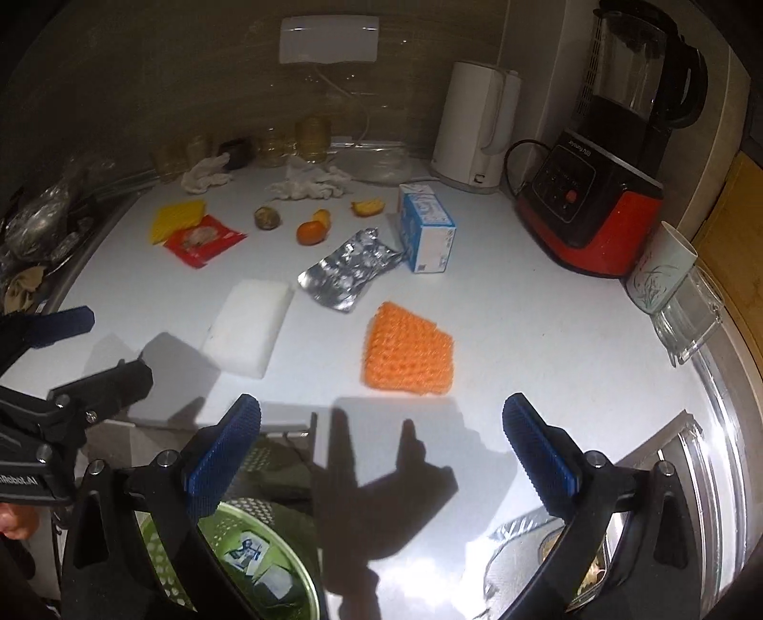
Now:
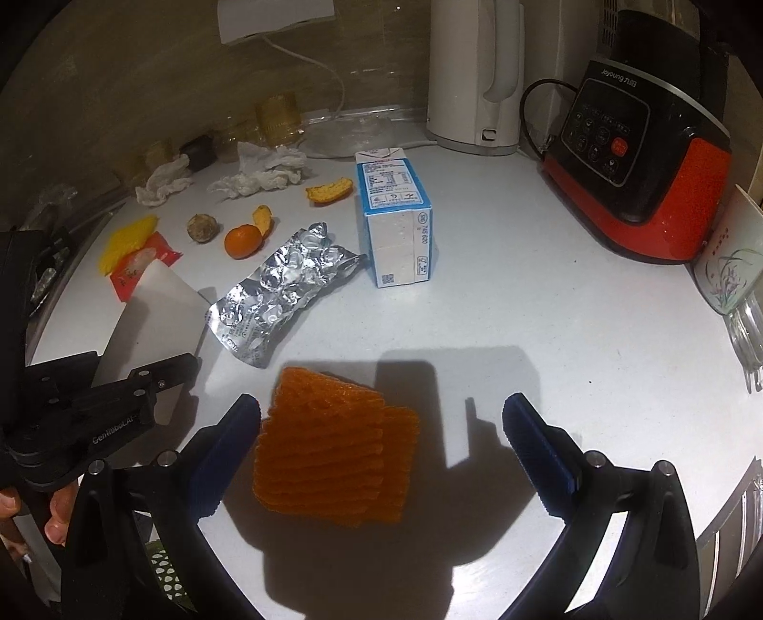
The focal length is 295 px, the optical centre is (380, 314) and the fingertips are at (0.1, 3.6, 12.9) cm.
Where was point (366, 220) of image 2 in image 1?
[419, 230]
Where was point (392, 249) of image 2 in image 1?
[429, 249]
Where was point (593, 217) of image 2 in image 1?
[548, 241]
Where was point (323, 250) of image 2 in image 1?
[375, 246]
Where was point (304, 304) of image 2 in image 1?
[369, 278]
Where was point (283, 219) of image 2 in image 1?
[335, 222]
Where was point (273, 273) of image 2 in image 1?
[344, 256]
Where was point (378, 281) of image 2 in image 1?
[415, 269]
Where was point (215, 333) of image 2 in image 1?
[306, 290]
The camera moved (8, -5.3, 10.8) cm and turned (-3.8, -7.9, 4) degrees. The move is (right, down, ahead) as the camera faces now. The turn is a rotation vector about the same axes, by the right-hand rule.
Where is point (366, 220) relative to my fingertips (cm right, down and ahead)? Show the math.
In image 1: (419, 230)
Lens distortion: small
Corrected for the turn = (419, 230) rotated by (3.8, 7.9, -4) degrees = (456, 202)
Disparity in x = 456 - 366 = 90 px
Pixels from centre = 456 - 380 = 76 px
Depth = (focal length * move right - pixels from centre * move ahead) / disparity = (295 * 8 - 76 * 10.8) / 90 = (2360 - 820.8) / 90 = 1539.2 / 90 = 17.1 cm
Right of the camera ~ -0.8 cm
Down from the camera ~ -5.6 cm
From the fingertips = (right, down, depth) - fingertips = (-0.8, -5.6, 17.1) - (0.1, 3.6, 12.9) = (-0.9, -9.2, 4.2) cm
Between the fingers? no
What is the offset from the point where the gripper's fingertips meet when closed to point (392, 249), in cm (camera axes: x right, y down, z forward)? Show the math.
In image 1: (429, 249)
Lens distortion: small
Corrected for the turn = (429, 249) rotated by (3.8, 7.9, -4) degrees = (468, 221)
Disparity in x = 468 - 392 = 76 px
Pixels from centre = 468 - 380 = 88 px
Depth = (focal length * move right - pixels from centre * move ahead) / disparity = (295 * 8 - 88 * 10.8) / 76 = (2360 - 950.4) / 76 = 1409.6 / 76 = 18.5 cm
Right of the camera = (x - centre x) * depth / focal length = (392 - 380) * 18.5 / 295 = 0.8 cm
Down from the camera = (y - centre y) * depth / focal length = (249 - 314) * 18.5 / 295 = -4.1 cm
From the fingertips = (right, down, depth) - fingertips = (0.8, -4.1, 18.5) - (0.1, 3.6, 12.9) = (0.7, -7.7, 5.6) cm
Between the fingers? no
